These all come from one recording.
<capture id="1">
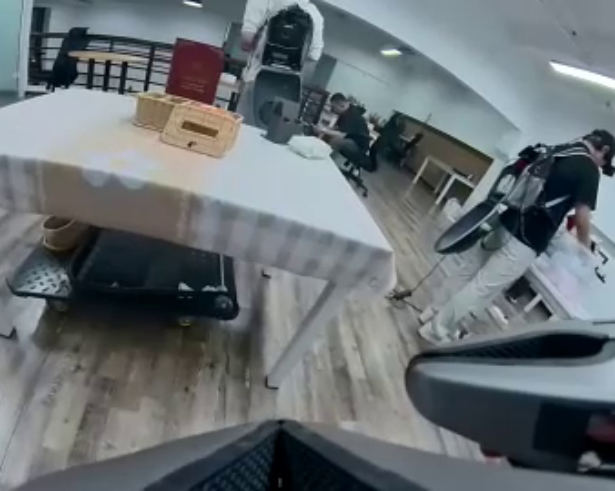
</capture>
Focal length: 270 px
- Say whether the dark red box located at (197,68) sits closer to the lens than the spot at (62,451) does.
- no
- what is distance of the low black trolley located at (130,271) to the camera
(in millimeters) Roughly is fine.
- 902 millimetres
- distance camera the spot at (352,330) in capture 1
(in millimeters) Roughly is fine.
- 1427 millimetres
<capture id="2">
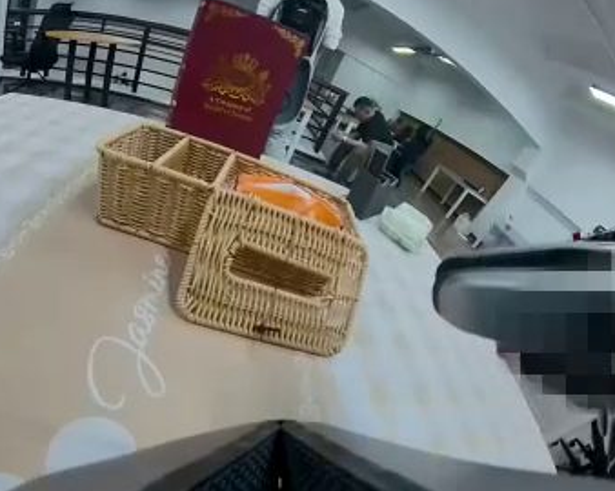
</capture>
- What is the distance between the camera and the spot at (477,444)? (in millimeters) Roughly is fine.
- 255 millimetres
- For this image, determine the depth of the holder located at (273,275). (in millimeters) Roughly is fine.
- 276 millimetres
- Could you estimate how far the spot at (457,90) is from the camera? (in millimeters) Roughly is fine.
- 4902 millimetres
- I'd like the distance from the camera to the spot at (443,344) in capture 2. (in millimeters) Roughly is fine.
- 386 millimetres
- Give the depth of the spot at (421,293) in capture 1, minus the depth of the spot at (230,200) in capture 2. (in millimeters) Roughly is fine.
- 1854 millimetres
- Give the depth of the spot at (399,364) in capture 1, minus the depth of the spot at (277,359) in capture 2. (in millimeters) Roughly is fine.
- 1115 millimetres
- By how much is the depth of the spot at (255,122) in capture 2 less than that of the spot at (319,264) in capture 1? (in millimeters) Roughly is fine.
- 151 millimetres
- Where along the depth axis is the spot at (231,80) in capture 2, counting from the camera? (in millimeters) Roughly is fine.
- 398 millimetres
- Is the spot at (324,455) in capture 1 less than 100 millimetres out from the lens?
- yes
